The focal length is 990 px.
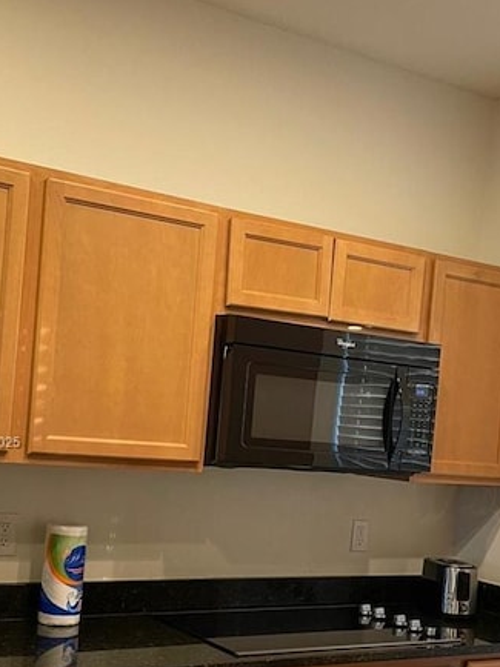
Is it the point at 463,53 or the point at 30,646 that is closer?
the point at 30,646

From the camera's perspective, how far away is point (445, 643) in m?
2.88

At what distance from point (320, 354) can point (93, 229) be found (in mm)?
748

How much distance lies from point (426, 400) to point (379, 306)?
0.34 metres

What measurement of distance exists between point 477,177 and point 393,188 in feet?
1.37

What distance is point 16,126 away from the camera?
2.95 metres

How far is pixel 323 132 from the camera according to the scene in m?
3.48

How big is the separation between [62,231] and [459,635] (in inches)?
67.6

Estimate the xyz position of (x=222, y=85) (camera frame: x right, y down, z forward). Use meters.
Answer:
(-0.08, -0.79, 3.29)

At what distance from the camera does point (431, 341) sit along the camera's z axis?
10.7 feet

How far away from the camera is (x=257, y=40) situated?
3.36 meters

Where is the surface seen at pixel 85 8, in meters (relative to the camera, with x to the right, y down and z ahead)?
(-0.48, -0.95, 3.07)

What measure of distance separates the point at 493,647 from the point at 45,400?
1.54 meters

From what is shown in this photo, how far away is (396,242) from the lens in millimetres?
3621

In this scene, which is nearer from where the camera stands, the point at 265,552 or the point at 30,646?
the point at 30,646

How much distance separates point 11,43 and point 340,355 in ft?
4.23

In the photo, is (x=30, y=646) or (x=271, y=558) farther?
(x=271, y=558)

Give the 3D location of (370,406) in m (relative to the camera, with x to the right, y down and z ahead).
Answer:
(0.37, 0.23, 3.03)

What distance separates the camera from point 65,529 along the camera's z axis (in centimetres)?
276

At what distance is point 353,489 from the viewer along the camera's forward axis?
351 cm

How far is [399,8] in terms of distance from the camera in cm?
314
